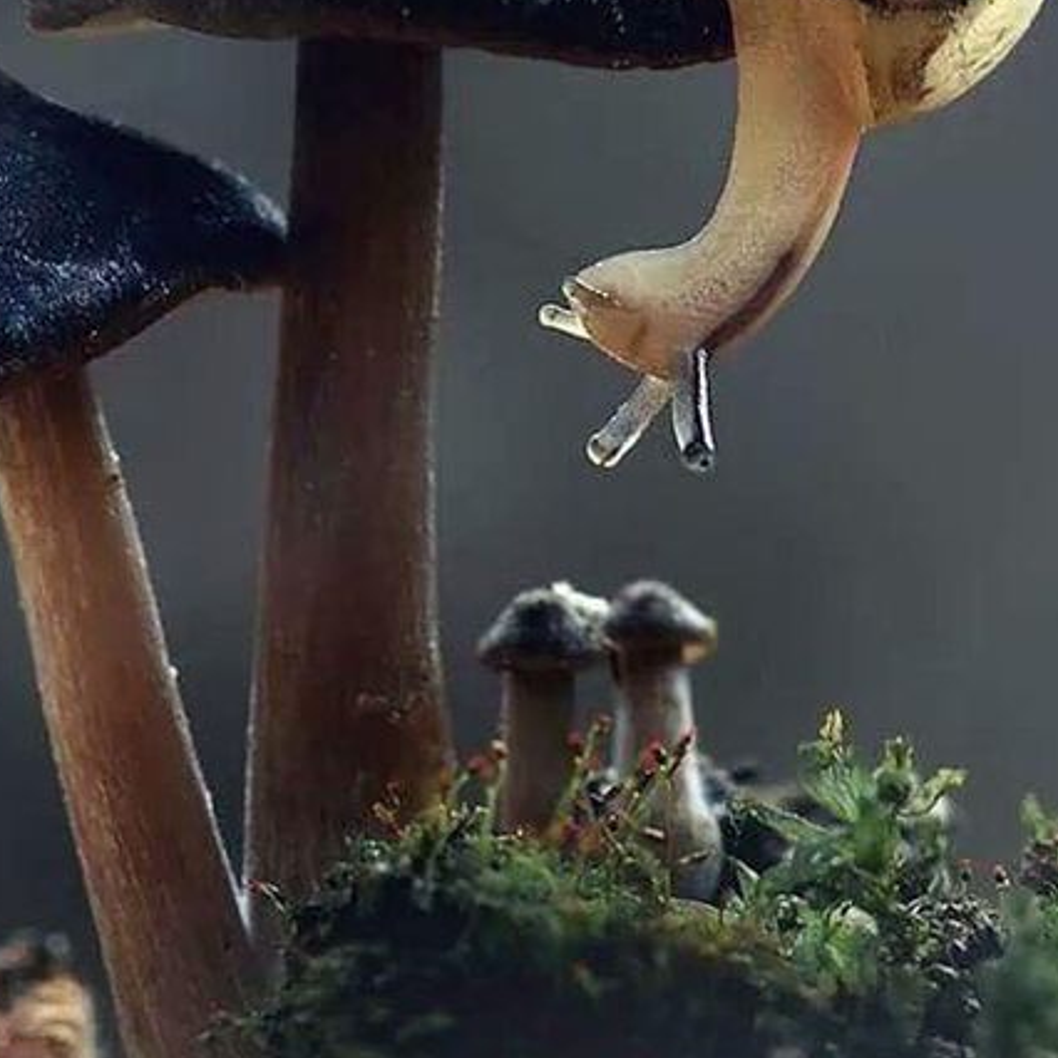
**In the real world, how wide is the mushroom stem near [351, 473]? Tell me briefly.**
Something like 0.2 inches.

**Tell me the actual length of the mushroom stem near [351, 473]. Answer in a sentence.**
I'd say 1.0 inches.

**I want to know how far the mushroom stem near [351, 473] is from the camera. Tell me briefly.**
4.5 inches.

